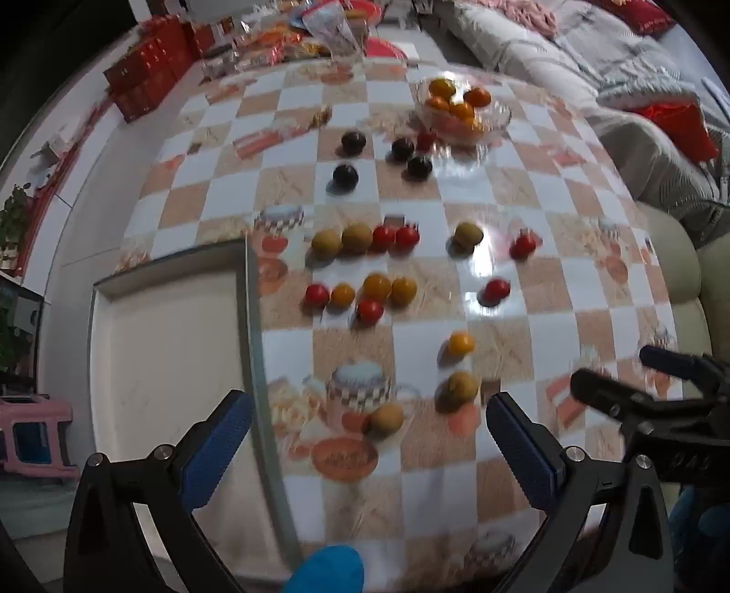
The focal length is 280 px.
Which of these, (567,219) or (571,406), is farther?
(567,219)

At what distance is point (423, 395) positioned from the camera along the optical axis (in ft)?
0.728

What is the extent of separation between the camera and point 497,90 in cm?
34.5

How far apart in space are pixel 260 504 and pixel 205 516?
0.213 ft

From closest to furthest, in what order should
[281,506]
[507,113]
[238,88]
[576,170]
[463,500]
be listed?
1. [281,506]
2. [463,500]
3. [507,113]
4. [576,170]
5. [238,88]

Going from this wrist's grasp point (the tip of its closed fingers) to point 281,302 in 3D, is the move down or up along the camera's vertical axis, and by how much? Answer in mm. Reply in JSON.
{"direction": "up", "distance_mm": 43}

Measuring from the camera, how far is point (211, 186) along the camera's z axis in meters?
0.277

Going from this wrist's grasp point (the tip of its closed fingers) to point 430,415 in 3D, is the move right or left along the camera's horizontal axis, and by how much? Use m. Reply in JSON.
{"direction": "right", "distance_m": 0.051}

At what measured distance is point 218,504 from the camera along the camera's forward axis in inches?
7.07

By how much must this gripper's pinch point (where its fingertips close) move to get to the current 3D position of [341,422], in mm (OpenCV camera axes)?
(-21, 55, 84)

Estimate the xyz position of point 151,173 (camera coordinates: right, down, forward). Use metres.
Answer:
(-0.319, -0.204, 0.286)

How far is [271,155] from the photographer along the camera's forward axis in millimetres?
289

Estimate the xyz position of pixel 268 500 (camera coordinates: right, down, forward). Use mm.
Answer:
(-83, 158, 186)

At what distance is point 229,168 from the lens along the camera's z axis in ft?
0.933

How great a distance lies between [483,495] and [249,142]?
47.3cm

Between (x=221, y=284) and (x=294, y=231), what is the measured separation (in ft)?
0.286

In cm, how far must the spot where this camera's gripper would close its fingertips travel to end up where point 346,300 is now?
11.0

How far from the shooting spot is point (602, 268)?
26.0cm

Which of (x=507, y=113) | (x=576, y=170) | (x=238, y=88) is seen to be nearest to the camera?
(x=507, y=113)

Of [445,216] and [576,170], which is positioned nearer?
[445,216]

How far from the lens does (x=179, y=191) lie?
27.5cm

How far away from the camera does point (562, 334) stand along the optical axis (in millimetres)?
237

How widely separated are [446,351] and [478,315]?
1.79 inches

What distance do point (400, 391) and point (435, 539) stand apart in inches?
5.67

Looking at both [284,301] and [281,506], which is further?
[284,301]

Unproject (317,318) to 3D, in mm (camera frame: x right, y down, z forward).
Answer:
(-43, 6, 238)

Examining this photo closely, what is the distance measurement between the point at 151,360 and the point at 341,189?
26.3 cm
